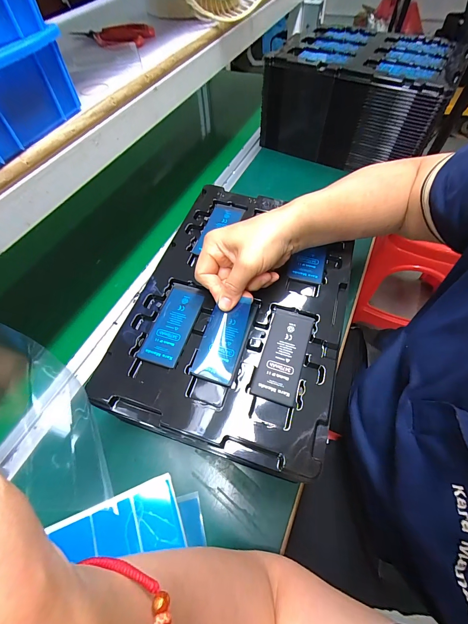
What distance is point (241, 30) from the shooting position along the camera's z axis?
0.48 meters

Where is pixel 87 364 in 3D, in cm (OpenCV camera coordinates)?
(-21.0, 7.6, 40.0)

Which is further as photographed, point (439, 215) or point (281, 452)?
point (439, 215)

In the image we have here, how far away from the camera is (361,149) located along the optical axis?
56.4 cm

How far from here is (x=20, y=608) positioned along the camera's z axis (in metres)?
0.08

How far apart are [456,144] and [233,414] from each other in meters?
2.52

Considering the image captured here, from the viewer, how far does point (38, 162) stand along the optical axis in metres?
0.27

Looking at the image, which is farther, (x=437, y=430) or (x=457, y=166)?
(x=457, y=166)

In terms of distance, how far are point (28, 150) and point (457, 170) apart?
40.4 centimetres

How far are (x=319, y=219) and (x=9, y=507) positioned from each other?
30.6 centimetres

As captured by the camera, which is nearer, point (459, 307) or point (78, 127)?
point (459, 307)

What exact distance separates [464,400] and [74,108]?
1.453ft

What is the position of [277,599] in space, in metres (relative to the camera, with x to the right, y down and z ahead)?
(0.033, 0.218, 0.211)

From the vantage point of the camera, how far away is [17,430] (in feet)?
1.17

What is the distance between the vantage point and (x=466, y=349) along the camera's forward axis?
0.742 feet

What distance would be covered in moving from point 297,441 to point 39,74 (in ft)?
1.28

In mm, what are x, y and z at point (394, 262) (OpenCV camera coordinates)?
(517, -161, 899)

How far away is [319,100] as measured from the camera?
583 millimetres

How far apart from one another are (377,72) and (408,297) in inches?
40.04

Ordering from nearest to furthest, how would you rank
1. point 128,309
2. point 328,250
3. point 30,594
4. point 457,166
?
point 30,594 < point 457,166 < point 328,250 < point 128,309

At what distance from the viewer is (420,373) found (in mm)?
270

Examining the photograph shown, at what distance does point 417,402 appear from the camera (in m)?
0.26

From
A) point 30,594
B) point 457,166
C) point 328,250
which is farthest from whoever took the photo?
point 328,250
